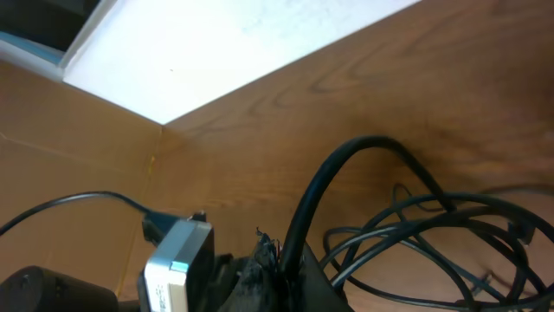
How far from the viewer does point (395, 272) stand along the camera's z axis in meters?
0.394

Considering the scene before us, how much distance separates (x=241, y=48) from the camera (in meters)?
0.681

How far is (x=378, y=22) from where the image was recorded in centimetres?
56.1

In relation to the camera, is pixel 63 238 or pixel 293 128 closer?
pixel 293 128

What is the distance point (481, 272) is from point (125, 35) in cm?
83.4

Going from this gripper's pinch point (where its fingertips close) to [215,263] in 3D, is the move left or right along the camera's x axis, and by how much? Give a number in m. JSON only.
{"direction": "left", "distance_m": 0.046}

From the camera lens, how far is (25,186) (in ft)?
2.557

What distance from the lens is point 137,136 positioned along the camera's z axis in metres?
1.038

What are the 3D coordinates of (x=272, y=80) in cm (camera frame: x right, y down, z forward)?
(-0.6, -19.5, 73.7)

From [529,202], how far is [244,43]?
0.596m

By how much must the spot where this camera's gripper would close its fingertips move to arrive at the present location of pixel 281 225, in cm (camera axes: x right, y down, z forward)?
(1.5, 10.6, 46.1)

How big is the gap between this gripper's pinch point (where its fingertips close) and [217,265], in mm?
146

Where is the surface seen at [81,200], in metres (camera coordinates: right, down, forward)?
(-0.603, 0.144, 0.872)

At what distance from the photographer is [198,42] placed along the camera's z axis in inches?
26.75

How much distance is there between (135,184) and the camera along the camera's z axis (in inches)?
39.65

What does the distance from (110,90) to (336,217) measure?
84.6cm

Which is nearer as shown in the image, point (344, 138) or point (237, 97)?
point (344, 138)

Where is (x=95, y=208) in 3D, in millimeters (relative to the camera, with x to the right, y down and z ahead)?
(-575, 173, 897)

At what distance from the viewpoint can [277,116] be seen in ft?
2.216

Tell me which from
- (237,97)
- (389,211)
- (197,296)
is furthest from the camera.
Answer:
(237,97)

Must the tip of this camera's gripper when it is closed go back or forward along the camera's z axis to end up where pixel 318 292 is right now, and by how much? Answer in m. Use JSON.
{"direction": "back", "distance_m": 0.036}

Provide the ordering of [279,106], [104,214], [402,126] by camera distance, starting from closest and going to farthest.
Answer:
[402,126] → [279,106] → [104,214]

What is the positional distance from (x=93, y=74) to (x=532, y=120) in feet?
3.393

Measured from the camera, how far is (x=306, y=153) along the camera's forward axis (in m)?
0.574

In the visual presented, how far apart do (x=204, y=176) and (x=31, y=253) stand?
20.26 inches

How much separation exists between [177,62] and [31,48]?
475 mm

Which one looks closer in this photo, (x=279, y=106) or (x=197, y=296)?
(x=197, y=296)
